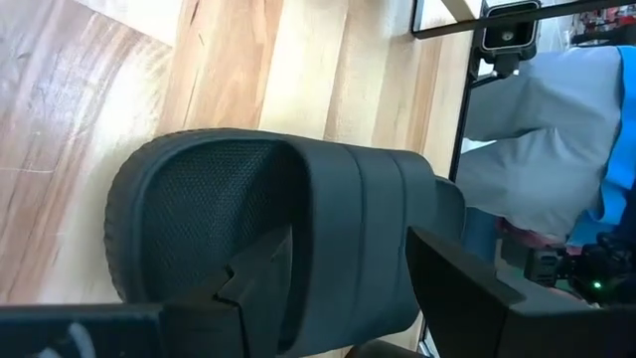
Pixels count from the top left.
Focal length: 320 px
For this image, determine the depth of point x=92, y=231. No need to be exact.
11 centimetres

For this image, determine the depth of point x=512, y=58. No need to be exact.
31 centimetres

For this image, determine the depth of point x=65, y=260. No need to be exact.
10 centimetres

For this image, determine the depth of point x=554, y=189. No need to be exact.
66 centimetres

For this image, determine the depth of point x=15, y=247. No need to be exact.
9 centimetres

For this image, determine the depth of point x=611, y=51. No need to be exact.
63 centimetres

